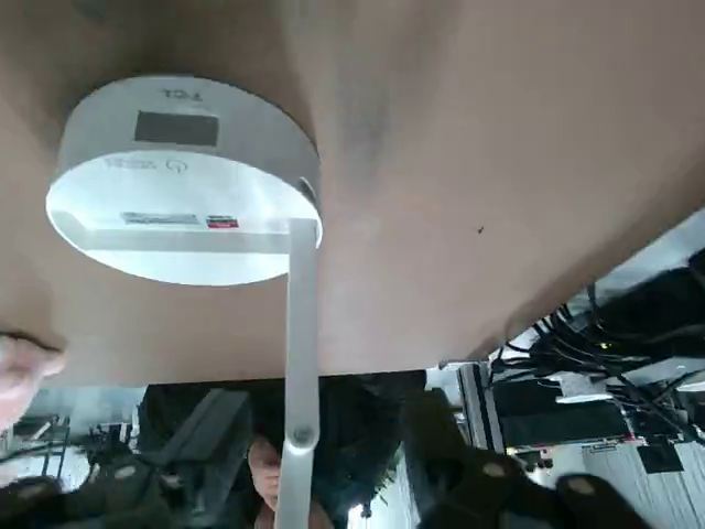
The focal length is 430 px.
<question>Which has the larger distance to the camera, point column 403, row 25 or point column 26, row 434?</question>
<answer>point column 26, row 434</answer>
<question>How far back from the lens is point column 657, row 315? I need it in mm. No need to be exact. Digits only.</question>
<answer>422</answer>
<question>What is the depth value of point column 274, row 303? I need it in mm. No need to be exact. Digits only.</question>
<answer>377</answer>
<question>Of point column 99, row 364 and point column 166, row 114, which has the smaller depth?</question>
<answer>point column 166, row 114</answer>
<question>Distance of point column 637, row 200 from the lens? I need it in mm. No need to be exact. Digits only.</question>
<answer>267</answer>
